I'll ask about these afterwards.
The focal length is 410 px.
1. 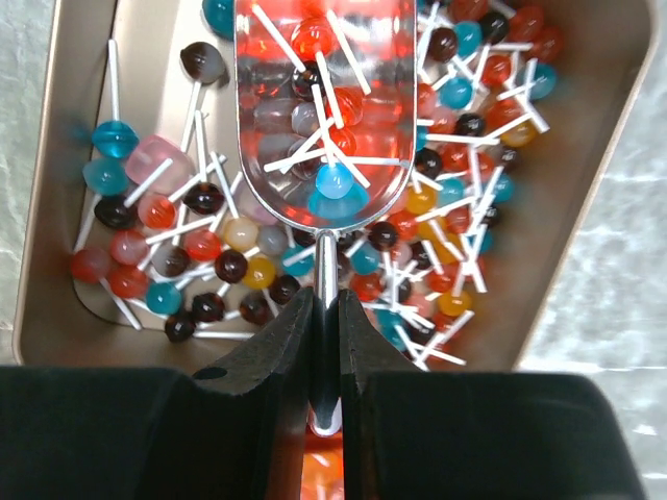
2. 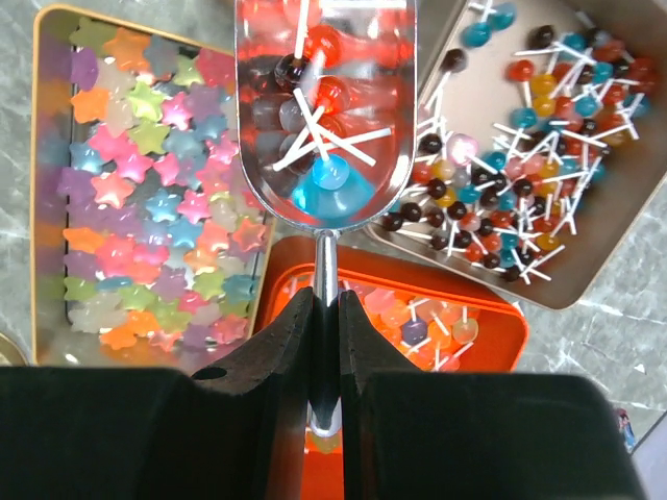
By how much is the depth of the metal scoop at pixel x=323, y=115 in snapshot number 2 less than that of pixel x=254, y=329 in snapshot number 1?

6.1 centimetres

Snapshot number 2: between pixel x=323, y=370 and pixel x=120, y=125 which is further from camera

pixel x=120, y=125

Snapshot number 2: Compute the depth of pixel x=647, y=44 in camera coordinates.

26.7 centimetres

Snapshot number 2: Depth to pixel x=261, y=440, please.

6.5 centimetres

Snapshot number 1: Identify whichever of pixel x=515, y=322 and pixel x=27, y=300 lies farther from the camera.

pixel x=515, y=322

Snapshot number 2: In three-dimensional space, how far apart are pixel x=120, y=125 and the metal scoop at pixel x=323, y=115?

15.0 centimetres

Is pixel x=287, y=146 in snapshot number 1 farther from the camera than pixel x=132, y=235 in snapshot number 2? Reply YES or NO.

NO

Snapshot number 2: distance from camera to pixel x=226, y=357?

8.5 centimetres

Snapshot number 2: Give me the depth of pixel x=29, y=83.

21.6 centimetres

